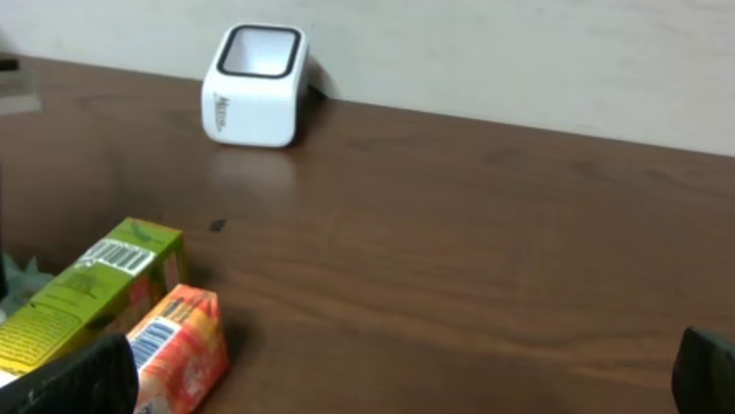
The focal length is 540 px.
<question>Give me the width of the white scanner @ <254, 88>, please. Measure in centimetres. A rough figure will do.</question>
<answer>9</answer>
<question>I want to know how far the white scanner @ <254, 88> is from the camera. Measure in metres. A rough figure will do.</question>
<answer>0.48</answer>
